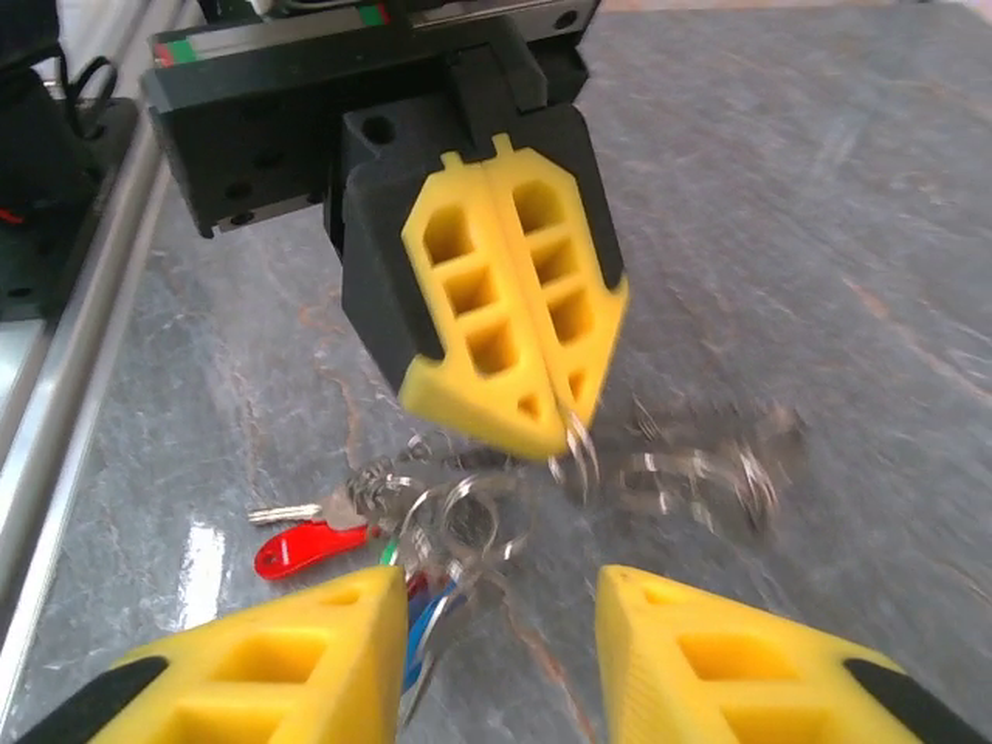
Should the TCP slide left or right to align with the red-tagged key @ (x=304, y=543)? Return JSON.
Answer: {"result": "left"}
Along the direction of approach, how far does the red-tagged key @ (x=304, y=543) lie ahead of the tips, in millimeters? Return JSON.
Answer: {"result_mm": 108}
